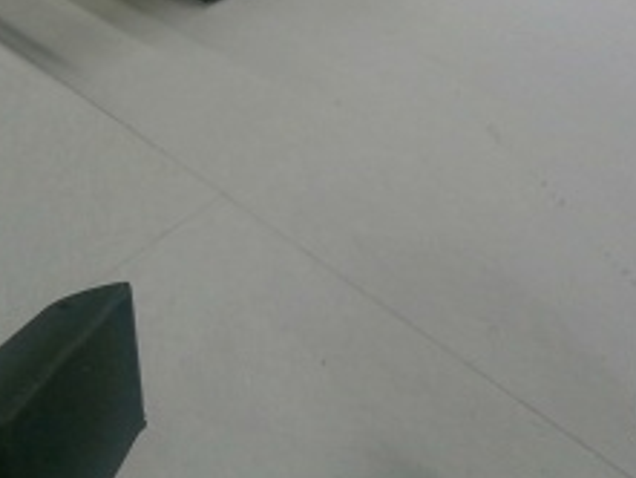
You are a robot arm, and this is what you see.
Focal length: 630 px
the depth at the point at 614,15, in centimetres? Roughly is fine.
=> 29 centimetres
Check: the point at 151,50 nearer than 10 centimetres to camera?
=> no
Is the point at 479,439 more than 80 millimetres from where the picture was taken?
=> yes
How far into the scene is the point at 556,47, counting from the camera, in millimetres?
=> 268 millimetres
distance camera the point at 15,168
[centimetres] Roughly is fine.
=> 21 centimetres
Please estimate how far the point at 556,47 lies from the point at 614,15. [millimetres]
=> 43 millimetres
